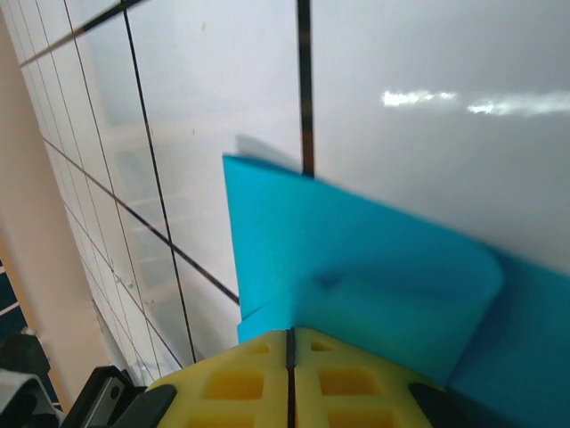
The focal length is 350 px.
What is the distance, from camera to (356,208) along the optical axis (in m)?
0.067

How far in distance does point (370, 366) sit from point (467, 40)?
5.8cm

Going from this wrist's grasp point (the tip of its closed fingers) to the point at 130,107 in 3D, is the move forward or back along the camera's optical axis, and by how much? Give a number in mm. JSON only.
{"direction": "forward", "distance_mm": 64}

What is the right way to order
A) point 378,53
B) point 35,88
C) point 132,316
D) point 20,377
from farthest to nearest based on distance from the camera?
point 35,88 > point 132,316 > point 20,377 > point 378,53

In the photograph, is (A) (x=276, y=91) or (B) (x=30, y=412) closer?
(A) (x=276, y=91)

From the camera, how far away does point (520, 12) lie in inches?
1.54

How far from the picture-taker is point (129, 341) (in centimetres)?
40.9

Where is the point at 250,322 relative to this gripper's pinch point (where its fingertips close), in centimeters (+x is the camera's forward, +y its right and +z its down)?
(1.9, -1.3, -0.1)

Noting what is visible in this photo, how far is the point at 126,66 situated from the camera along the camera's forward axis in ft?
0.481

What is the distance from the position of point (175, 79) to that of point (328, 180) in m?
0.071

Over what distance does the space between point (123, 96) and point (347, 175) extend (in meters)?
0.138

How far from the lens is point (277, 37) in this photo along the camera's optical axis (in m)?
0.071

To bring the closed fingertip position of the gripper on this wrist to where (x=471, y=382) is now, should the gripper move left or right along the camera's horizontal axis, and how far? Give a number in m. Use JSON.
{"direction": "right", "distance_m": 0.030}

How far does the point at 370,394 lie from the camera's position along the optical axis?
67 millimetres

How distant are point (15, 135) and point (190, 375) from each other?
2.107 ft

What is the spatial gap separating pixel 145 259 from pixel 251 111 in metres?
0.166

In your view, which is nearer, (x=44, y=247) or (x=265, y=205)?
(x=265, y=205)

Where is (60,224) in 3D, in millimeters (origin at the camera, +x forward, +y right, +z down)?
(614, -395, 11)

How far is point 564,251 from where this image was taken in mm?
43

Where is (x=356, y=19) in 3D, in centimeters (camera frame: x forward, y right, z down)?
(5.6, 1.1, -3.2)

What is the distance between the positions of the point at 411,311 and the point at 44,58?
0.374 metres

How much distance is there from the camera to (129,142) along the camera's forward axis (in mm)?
175

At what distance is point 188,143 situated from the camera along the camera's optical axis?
0.119 m

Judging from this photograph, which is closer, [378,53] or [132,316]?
[378,53]

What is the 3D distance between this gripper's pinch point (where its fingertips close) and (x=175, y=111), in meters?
0.085

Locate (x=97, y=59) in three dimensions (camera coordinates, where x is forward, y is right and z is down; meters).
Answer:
(0.177, -0.095, -0.081)

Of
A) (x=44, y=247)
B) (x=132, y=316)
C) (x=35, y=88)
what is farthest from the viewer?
(x=44, y=247)
